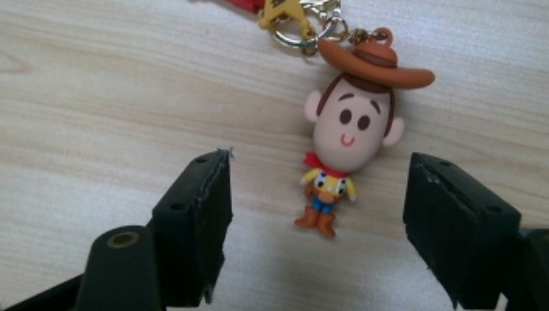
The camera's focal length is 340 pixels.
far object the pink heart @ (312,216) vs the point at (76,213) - not in this picture
the point at (241,33) to the point at (367,276) straight line - 112mm
the point at (307,209) depth value - 133mm
